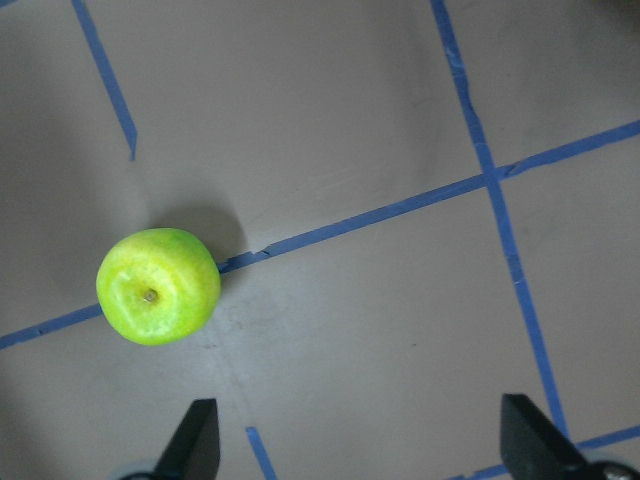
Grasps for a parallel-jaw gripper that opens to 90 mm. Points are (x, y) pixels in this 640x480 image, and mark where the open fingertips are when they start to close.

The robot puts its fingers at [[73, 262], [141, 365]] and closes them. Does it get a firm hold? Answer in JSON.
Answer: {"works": false, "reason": "slips"}

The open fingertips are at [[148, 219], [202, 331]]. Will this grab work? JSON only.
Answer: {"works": true}

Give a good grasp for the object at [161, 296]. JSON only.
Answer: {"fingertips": [[124, 231], [205, 329]]}

